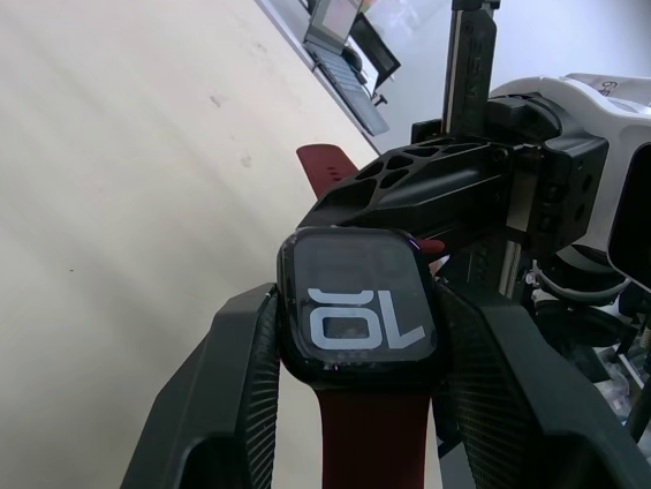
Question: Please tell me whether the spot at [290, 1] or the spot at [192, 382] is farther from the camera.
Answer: spot at [290, 1]

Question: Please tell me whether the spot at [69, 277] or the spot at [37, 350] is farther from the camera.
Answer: spot at [69, 277]

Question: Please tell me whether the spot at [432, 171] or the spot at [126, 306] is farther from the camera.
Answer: spot at [126, 306]

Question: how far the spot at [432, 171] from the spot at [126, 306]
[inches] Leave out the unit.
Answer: 4.7

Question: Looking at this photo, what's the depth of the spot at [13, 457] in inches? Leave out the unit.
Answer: 4.5

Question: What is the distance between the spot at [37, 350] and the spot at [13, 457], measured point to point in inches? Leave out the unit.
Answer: 1.2

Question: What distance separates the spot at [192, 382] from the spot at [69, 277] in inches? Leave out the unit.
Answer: 4.5

